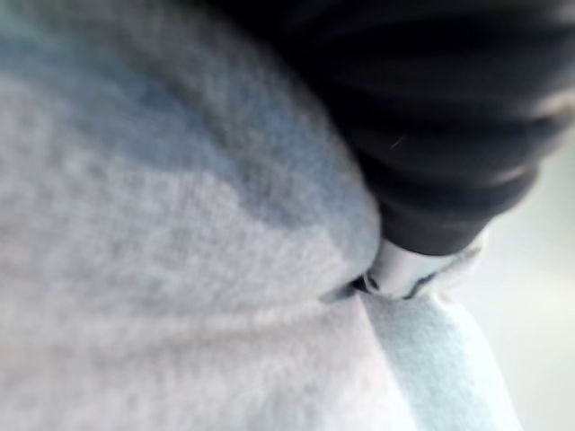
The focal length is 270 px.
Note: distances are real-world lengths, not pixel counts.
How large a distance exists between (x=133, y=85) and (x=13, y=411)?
5.3 centimetres

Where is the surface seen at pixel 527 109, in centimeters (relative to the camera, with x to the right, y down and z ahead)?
(3.5, -1.7, 4.1)

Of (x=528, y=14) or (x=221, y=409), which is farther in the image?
(x=221, y=409)

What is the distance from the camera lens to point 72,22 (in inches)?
1.54

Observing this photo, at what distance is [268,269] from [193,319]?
2.0 centimetres

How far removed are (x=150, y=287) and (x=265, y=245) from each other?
24 millimetres

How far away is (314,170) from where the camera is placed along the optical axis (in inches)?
2.33

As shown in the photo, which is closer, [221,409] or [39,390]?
[39,390]

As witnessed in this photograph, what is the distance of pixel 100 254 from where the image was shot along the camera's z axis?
5.2cm

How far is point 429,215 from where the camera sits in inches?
2.42

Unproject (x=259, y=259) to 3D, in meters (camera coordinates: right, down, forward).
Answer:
(-0.008, 0.008, 0.061)

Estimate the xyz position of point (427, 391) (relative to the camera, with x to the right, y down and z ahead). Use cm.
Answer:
(5.2, 6.6, 10.7)

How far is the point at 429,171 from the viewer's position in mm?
59

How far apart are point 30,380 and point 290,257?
0.049 m

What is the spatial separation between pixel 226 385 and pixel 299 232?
0.040 m

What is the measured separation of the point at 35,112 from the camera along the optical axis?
4.1 centimetres

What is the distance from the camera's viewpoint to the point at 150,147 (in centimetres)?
4.9

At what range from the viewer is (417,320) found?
4.34 inches

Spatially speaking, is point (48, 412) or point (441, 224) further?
point (441, 224)

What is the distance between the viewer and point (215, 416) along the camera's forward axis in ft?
0.213

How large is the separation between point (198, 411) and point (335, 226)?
0.173 ft
